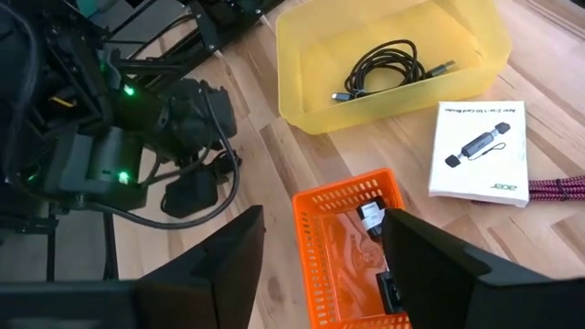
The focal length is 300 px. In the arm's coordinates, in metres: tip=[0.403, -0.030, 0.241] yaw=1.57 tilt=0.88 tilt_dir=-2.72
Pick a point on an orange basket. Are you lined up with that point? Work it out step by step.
Orange basket: pixel (340, 247)
Going straight down, the gripper lands at: (411, 271)
Offset right in the picture: about -0.073 m
Offset up in the picture: about 0.029 m
Picture right, in the arm's axes = (cos(yaw), sin(yaw)) = (cos(1.57), sin(1.57)) = (0.001, 1.000)
Picture up, in the arm's axes = (-sin(yaw), cos(yaw)) = (-1.000, 0.001)
Move = offset right * picture right + offset up * picture up = -0.073 * (0.001, 1.000) + 0.029 * (-1.000, 0.001) = (-0.029, -0.073) m
Goal = tip + move = (0.403, -0.030) + (-0.029, -0.073) = (0.374, -0.103) m
Length of the move = sqrt((-0.029)^2 + (-0.073)^2) = 0.079 m
Lined up (within 0.02 m)? 0.079 >= 0.02, so no
